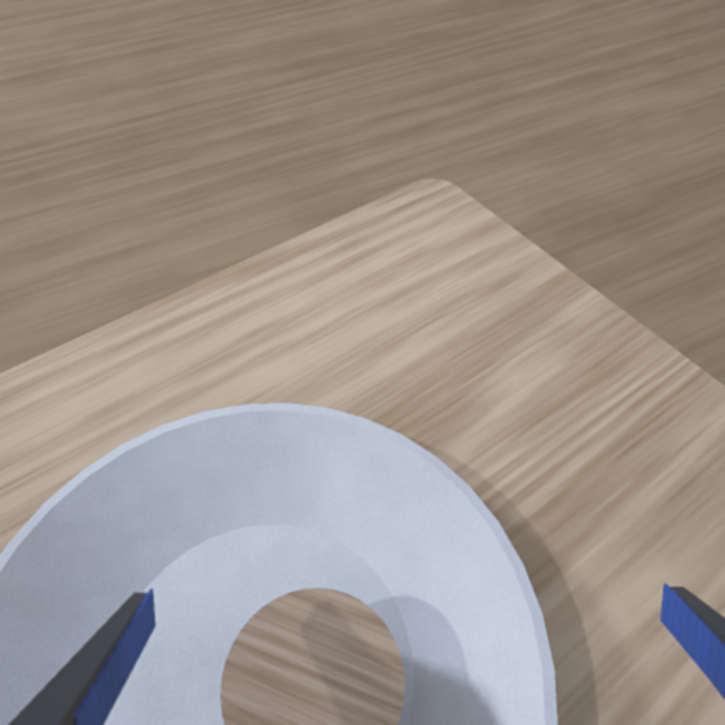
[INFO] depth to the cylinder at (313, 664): 141 mm
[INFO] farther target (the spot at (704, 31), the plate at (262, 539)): the spot at (704, 31)
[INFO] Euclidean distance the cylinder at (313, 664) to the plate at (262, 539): 57 mm
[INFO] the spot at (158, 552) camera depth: 187 mm
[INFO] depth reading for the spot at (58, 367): 238 mm
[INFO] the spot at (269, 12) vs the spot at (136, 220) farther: the spot at (269, 12)
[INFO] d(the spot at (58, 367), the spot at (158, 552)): 95 mm
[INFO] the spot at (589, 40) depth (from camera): 413 mm
